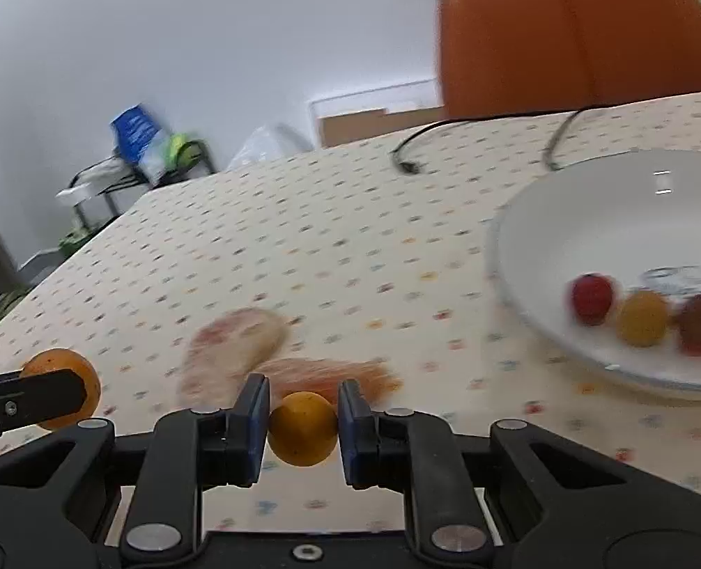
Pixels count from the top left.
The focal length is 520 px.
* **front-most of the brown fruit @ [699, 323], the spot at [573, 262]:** the brown fruit @ [699, 323]
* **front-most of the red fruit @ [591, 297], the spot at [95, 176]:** the red fruit @ [591, 297]
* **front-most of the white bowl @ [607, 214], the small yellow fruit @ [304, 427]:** the small yellow fruit
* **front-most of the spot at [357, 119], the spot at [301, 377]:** the spot at [301, 377]
